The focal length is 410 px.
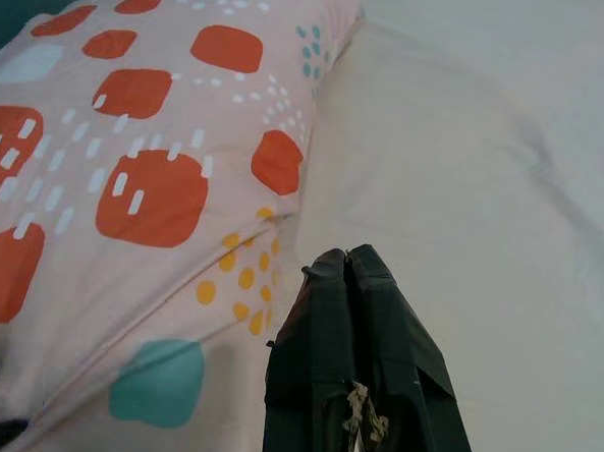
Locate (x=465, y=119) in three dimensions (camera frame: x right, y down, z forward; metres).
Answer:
(0.191, -0.124, 0.480)

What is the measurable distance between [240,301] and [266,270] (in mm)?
35

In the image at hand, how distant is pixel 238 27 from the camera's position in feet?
1.12

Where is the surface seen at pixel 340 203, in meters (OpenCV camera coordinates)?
(0.037, -0.022, 0.400)

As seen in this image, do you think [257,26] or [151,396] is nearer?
[151,396]

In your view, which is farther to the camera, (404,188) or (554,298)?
(404,188)

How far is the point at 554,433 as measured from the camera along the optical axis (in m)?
0.28

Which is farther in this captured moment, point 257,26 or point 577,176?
point 577,176

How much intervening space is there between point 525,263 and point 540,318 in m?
0.05

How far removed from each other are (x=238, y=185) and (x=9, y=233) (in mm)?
128

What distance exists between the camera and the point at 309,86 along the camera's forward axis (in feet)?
1.23

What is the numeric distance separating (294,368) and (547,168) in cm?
45.4

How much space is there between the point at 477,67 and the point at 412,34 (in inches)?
4.55

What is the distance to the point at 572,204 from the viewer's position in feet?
1.31

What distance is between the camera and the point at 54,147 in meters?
0.25

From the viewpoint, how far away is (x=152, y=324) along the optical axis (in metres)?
0.21

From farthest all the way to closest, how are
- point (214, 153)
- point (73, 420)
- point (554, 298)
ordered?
point (554, 298)
point (214, 153)
point (73, 420)

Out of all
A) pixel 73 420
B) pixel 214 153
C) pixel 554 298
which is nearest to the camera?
pixel 73 420

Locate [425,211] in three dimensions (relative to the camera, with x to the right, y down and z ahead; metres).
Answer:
(0.117, -0.014, 0.394)

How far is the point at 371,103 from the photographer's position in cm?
49.6

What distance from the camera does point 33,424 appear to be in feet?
0.62

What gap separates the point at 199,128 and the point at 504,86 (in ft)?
1.40

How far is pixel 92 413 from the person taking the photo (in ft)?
0.64
